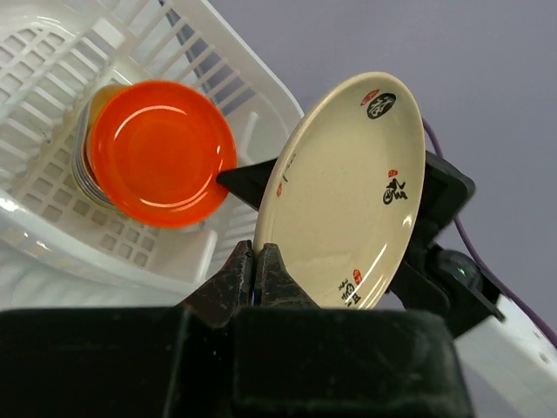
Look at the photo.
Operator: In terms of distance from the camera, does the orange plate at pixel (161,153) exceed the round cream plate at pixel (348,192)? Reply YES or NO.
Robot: YES
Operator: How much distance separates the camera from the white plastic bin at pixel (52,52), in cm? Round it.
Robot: Around 40 centimeters
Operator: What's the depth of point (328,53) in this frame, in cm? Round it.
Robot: Around 52 centimeters
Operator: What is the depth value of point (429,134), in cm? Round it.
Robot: Around 49 centimeters
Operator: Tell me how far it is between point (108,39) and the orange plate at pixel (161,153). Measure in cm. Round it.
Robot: Around 18 centimeters
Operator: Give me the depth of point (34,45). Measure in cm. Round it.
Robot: Around 39 centimeters
